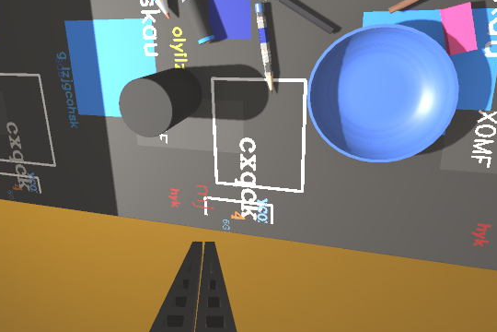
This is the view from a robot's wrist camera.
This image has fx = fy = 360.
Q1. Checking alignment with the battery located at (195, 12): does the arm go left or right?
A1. Left.

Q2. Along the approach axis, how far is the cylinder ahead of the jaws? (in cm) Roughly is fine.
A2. 22 cm.

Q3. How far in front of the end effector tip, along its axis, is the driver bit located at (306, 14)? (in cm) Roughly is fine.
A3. 26 cm.

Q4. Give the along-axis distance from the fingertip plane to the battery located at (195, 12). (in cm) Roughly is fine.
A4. 29 cm.

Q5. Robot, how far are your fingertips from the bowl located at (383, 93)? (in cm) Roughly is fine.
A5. 29 cm.

